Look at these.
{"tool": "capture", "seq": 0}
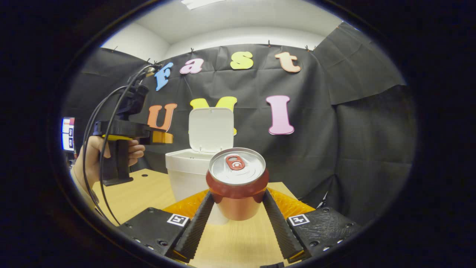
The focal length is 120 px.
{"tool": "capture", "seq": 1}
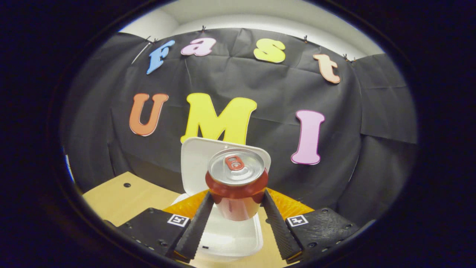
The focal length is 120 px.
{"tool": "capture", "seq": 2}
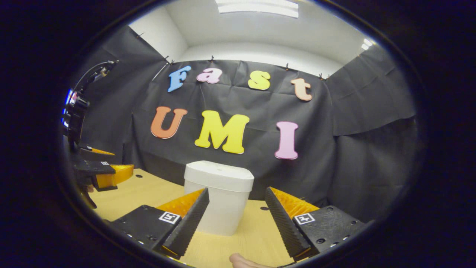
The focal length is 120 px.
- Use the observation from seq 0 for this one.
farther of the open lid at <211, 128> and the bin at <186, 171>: open lid
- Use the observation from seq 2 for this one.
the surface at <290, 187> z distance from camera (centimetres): 71.8
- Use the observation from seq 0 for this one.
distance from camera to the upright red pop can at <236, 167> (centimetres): 10.4
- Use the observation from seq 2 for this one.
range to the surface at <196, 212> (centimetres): 9.1
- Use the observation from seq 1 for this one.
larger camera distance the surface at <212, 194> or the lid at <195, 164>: lid at <195, 164>
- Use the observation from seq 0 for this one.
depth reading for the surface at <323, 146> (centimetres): 66.2
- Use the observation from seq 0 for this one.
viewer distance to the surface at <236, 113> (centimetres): 78.3
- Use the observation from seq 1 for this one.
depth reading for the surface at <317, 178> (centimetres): 52.3
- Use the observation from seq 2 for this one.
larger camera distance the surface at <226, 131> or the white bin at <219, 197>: surface at <226, 131>
